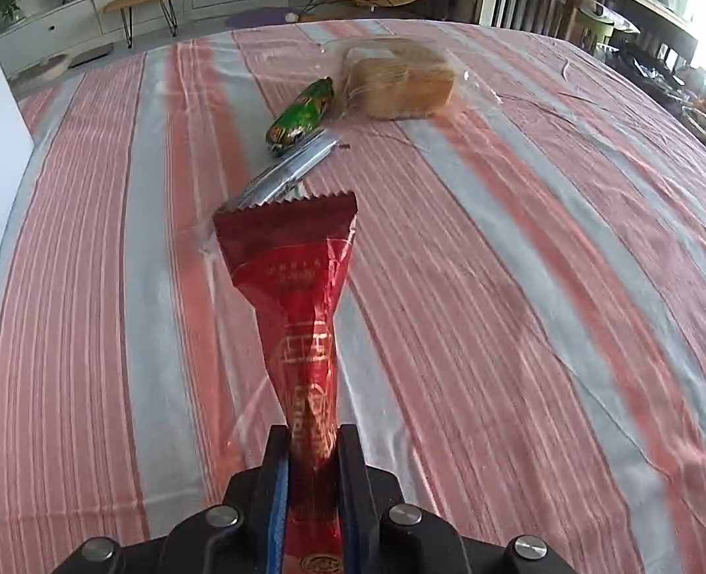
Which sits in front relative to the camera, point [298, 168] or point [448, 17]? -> point [298, 168]
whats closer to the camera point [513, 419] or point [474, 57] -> point [513, 419]
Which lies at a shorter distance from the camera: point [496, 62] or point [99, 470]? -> point [99, 470]
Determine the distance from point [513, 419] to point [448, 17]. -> 106.0 inches
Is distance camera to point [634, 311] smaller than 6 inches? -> no
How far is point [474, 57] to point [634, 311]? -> 14.1 inches
